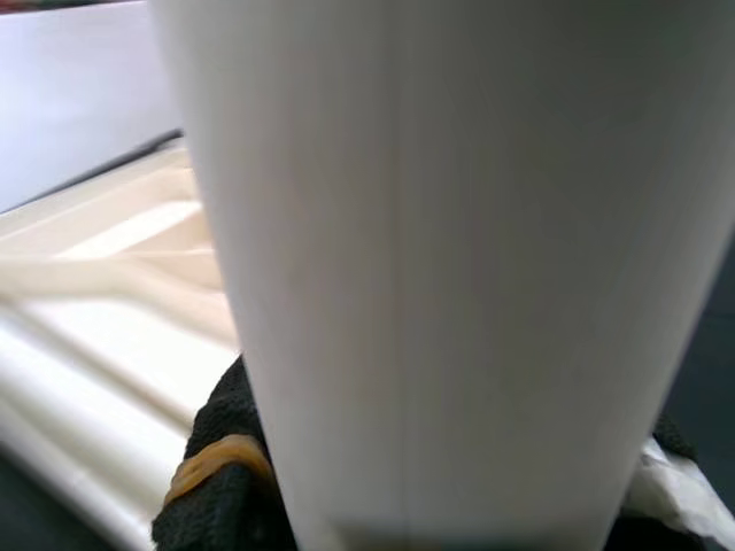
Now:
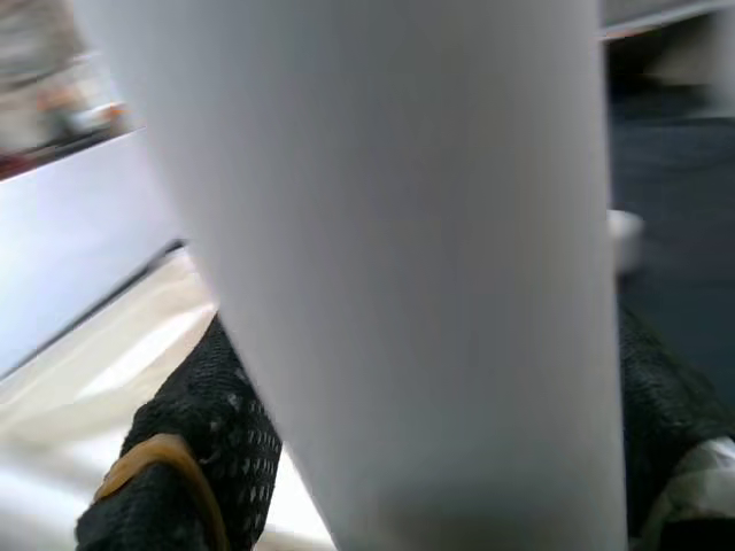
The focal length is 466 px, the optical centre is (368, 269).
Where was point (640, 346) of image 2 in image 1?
on the gripper
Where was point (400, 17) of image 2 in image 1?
out of view
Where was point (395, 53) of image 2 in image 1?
out of view
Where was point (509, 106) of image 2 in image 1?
out of view
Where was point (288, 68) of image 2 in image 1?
out of view
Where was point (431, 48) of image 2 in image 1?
out of view
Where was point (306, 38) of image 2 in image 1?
out of view
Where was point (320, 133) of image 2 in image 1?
out of view
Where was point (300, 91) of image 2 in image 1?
out of view
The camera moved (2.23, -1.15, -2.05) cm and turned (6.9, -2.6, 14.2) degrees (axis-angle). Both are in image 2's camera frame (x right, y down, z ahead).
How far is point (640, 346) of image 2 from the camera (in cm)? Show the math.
In image 1: it moves with the camera, so can't triangulate
Estimated depth ≈ 6.6 cm
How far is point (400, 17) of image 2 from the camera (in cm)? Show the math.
In image 1: out of view, so can't triangulate
Estimated depth ≈ 4.4 cm
